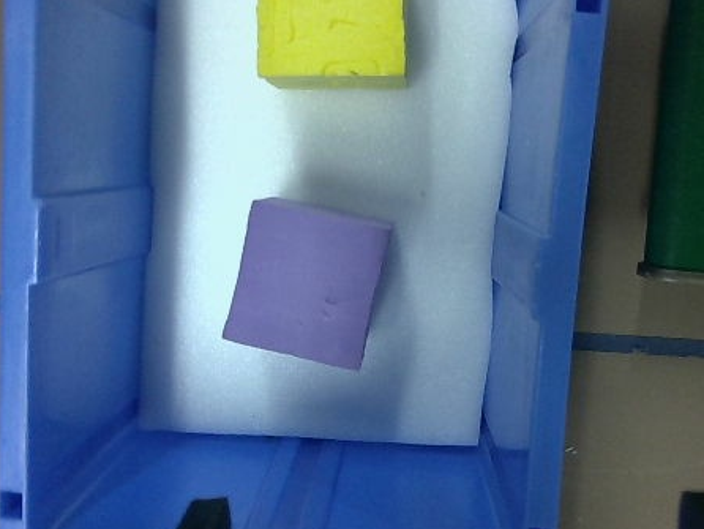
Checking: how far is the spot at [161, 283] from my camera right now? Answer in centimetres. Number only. 36.4
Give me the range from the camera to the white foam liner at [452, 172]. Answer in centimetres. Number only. 34.9
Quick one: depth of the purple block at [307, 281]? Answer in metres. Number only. 0.300
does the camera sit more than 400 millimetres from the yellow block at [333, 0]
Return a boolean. false
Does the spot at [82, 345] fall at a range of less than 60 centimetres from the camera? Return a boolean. true
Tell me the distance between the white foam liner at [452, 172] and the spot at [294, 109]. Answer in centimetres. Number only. 8.2
